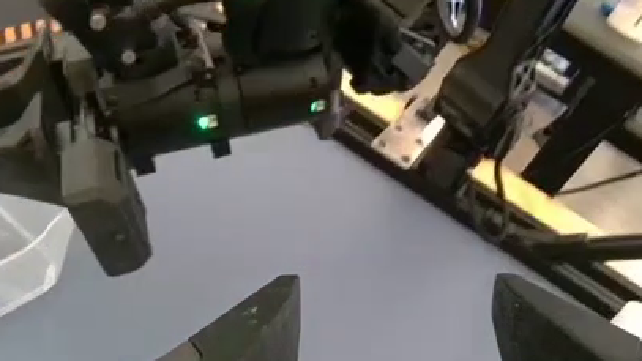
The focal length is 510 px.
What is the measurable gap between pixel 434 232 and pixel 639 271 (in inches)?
11.47

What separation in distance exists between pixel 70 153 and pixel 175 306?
0.172 m

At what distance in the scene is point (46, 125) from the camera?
0.805 feet

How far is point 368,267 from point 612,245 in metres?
0.255

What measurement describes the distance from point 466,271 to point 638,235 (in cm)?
17.4

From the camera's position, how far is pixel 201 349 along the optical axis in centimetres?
7.1

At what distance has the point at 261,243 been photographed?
1.397 ft

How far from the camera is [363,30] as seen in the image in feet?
0.859

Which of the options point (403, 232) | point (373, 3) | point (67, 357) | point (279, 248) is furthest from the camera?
point (403, 232)

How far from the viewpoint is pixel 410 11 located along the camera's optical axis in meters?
0.282

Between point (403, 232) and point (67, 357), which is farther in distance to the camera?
point (403, 232)

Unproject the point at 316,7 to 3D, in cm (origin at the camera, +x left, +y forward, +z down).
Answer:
(0.2, 22.3, -7.4)

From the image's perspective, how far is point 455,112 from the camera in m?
0.518

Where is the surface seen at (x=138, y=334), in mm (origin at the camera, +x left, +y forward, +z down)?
(118, 330, 100)

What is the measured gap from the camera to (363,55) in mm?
274

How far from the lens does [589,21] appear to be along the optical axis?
88.2cm

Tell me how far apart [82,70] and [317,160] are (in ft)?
1.034

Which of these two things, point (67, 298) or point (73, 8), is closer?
point (73, 8)

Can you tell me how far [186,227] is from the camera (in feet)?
1.345

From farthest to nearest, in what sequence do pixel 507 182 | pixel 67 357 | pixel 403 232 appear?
pixel 507 182
pixel 403 232
pixel 67 357

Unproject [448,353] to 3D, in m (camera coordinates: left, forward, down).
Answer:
(-0.106, 0.409, 0.144)

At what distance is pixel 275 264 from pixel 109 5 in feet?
0.819

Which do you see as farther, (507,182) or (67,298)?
(507,182)
